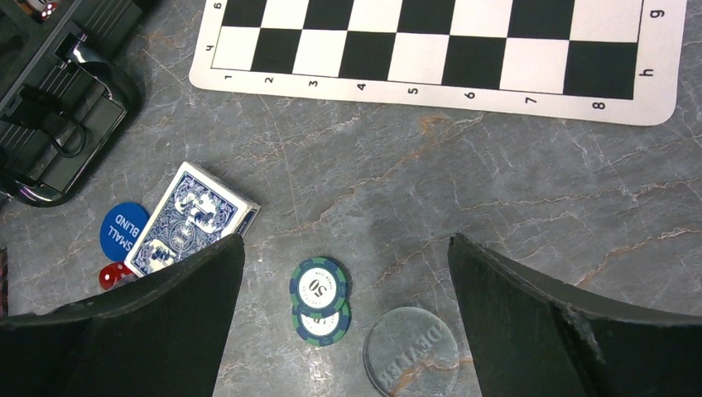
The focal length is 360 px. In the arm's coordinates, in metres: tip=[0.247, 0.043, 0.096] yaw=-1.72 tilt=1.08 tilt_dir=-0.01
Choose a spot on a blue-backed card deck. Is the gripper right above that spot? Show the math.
Blue-backed card deck: pixel (203, 212)
Spot straight below the gripper: (382, 248)
Gap right in the image ≈ -0.123 m
Gap up in the image ≈ 0.025 m
Image right, in the arm's axes = (cos(yaw), sin(yaw)) = (cos(-1.72), sin(-1.72)) = (-0.149, -0.989)
Image up, in the arm's axes = (-sin(yaw), cos(yaw)) = (0.989, -0.149)
Move = gap right * image right + gap up * image up = -0.123 * (-0.149, -0.989) + 0.025 * (0.989, -0.149) = (0.043, 0.118) m
Goal = tip + move = (0.247, 0.043) + (0.043, 0.118) = (0.290, 0.161) m
Length of the move = sqrt(0.043^2 + 0.118^2) = 0.126 m
Lined up (within 0.02 m)? 0.126 >= 0.02, so no
